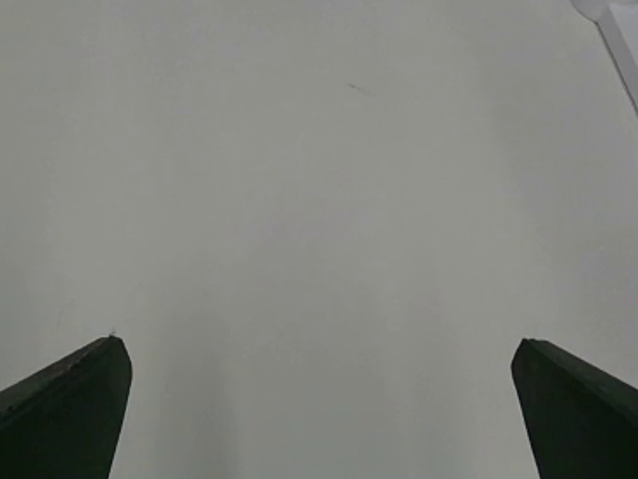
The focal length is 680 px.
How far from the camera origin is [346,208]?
0.42m

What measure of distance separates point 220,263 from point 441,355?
138 mm

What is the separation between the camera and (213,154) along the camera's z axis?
1.399ft

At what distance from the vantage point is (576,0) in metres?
0.56

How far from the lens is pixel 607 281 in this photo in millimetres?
435

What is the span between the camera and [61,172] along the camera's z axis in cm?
40.1

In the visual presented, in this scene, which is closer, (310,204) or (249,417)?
(249,417)

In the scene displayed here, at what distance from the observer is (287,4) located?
505mm

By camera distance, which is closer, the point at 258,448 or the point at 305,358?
the point at 258,448

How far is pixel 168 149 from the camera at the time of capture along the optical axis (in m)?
0.42

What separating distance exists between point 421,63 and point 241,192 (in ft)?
0.59

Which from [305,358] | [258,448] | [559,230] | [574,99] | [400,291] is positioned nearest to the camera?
[258,448]

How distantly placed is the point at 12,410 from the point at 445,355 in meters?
0.31

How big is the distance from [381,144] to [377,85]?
0.05m

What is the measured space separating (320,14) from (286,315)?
0.24m

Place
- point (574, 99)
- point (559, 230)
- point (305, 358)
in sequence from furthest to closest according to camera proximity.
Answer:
1. point (574, 99)
2. point (559, 230)
3. point (305, 358)

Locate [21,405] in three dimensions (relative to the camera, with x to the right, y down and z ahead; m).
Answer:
(-0.045, 0.025, 0.102)

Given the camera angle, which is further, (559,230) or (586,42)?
(586,42)

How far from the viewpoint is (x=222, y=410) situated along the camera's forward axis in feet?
1.14

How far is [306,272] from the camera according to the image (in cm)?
39.8

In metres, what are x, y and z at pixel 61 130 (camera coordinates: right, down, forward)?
(-0.157, -0.066, 0.415)

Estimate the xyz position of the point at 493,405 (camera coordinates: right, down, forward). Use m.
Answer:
(0.099, 0.095, 0.377)

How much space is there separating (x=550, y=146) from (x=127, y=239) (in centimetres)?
30.0
